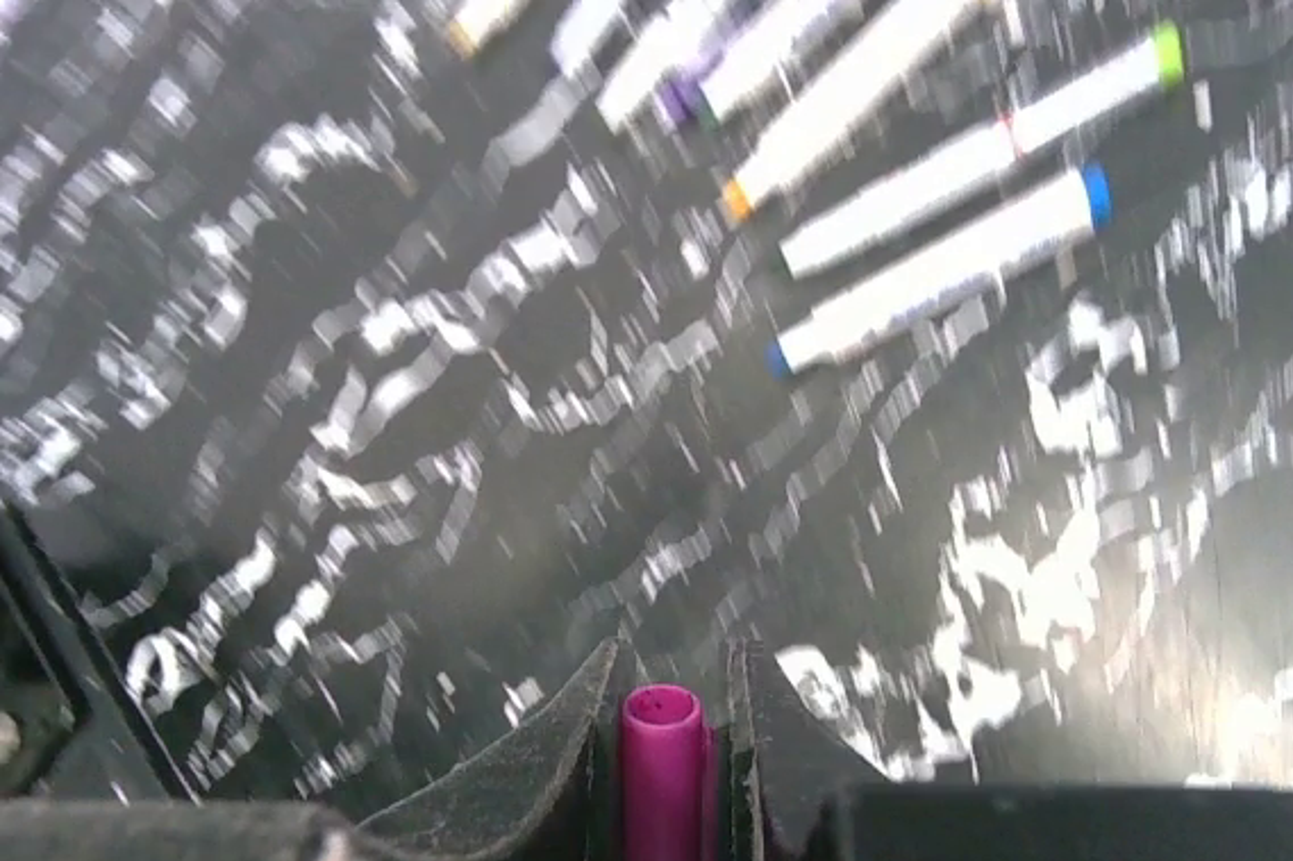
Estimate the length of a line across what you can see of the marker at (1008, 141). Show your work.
True span ≈ 13.1 cm
Endpoints: (786, 264), (1180, 47)
Apparent span = sqrt((1180 - 786)^2 + (264 - 47)^2) = 450 px
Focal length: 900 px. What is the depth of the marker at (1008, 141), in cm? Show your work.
Depth = focal length * true span / apparent span = 900 * 13.1 / 450 = 26.2 cm
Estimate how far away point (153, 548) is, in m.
0.376
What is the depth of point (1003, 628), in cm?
25.7
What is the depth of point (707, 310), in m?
0.305
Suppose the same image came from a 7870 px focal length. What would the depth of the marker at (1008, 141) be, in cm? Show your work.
Depth = focal length * true span / apparent span = 7870 * 13.1 / 450 = 229.1 cm
